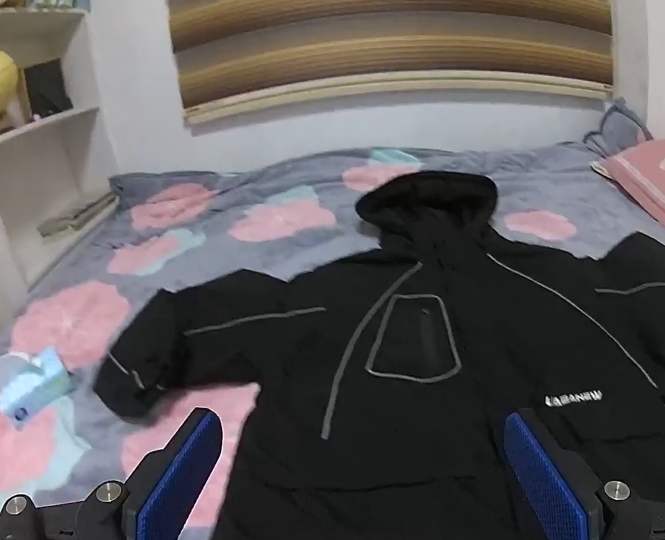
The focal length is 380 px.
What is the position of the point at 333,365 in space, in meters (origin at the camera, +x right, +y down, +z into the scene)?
(0.000, 0.102, 0.390)

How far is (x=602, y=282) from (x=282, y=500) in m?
0.53

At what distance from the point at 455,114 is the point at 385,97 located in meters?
0.22

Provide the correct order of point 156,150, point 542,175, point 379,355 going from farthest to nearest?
point 156,150 > point 542,175 > point 379,355

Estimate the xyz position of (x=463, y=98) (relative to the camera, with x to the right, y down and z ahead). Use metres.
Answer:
(0.389, -0.537, 1.015)

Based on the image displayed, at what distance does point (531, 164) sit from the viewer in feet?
3.10

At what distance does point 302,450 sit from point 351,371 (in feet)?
0.35

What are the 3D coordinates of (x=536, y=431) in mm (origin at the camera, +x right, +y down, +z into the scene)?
(53, 41, 80)

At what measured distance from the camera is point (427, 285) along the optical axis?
514 mm

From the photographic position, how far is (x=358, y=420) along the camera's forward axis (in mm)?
320

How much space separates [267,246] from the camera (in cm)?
73.7

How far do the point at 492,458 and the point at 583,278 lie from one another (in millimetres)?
363

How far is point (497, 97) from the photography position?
3.278 ft

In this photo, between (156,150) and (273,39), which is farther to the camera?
(156,150)

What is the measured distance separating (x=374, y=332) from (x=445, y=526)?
25.0 centimetres

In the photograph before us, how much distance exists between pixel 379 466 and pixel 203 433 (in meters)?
0.23

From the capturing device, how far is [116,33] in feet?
3.02

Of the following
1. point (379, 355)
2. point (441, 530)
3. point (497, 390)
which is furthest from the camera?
point (379, 355)

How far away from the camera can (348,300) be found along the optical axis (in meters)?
0.50

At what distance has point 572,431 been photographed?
0.862ft

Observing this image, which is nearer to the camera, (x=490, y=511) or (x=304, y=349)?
(x=490, y=511)

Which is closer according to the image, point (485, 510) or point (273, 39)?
point (485, 510)

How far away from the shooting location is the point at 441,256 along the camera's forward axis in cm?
58.5
